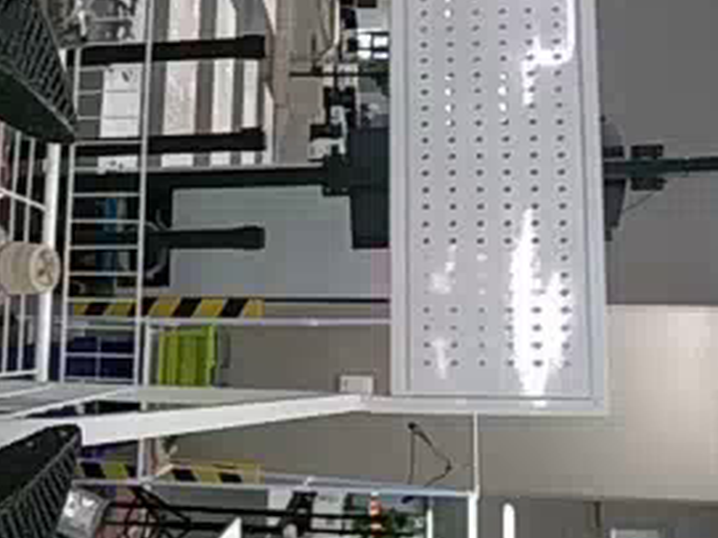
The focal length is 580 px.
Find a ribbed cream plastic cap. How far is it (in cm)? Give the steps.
Pixel: (30, 269)
Opposite edges: (29, 245), (29, 292)
Apparent size = 292 - 245 = 47 px
Actual size ≈ 2.8 cm
Distance = focal length · actual size / apparent size = 580 · 2.8 / 47 = 34.6 cm
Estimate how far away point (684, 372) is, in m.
1.988
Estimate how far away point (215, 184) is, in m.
1.522
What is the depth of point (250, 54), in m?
1.791
